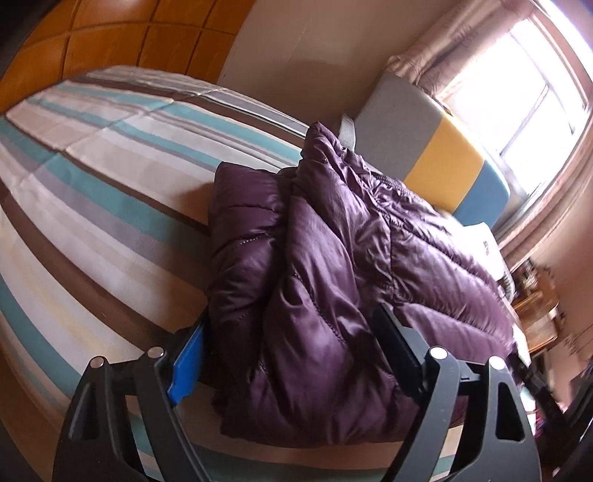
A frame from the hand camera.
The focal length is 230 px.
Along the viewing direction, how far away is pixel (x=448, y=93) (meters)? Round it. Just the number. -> 0.87
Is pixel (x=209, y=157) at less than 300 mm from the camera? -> Yes
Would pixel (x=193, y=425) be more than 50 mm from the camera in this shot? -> Yes
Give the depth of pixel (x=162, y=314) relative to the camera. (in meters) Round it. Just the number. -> 0.10
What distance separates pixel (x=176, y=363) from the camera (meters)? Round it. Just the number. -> 0.06
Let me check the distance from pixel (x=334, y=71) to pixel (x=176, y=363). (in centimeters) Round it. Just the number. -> 147
